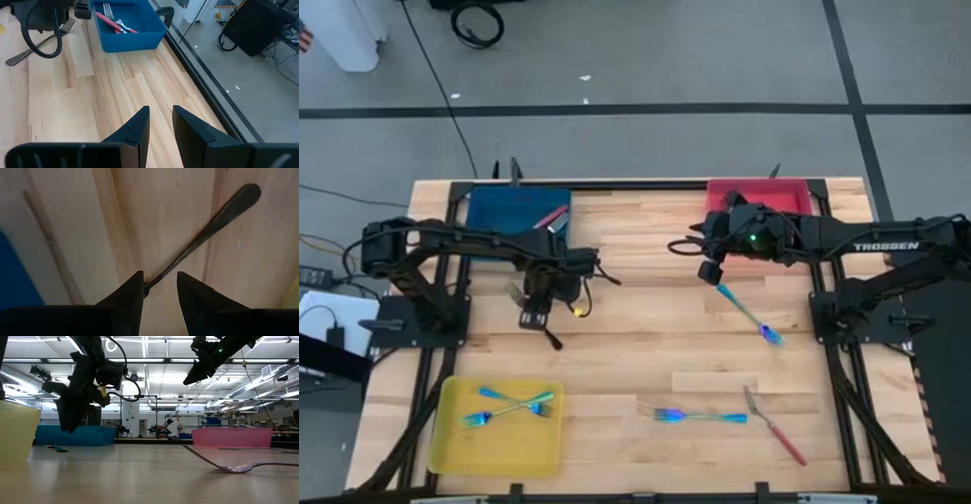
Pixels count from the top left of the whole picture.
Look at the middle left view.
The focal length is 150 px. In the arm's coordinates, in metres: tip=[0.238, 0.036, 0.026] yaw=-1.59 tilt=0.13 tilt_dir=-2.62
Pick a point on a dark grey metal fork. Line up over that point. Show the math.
Dark grey metal fork: pixel (201, 238)
Spot straight below the gripper: (157, 253)
Gap right in the picture ≈ 0.041 m
Gap up in the picture ≈ 0.014 m
Picture right, in the arm's axes = (cos(yaw), sin(yaw)) = (cos(-1.59), sin(-1.59)) = (-0.019, -1.000)
Picture up, in the arm's axes = (-sin(yaw), cos(yaw)) = (1.000, -0.019)
Move = gap right × picture right + gap up × picture up = 0.041 × (-0.019, -1.000) + 0.014 × (1.000, -0.019) = (0.013, -0.041) m
Goal = tip + move = (0.238, 0.036) + (0.013, -0.041) = (0.251, -0.005) m
Distance to move = √(0.013² + (-0.041)²) = 0.043 m
Lined up to begin with (within 0.02 m)? 0.043 ≥ 0.02, so no
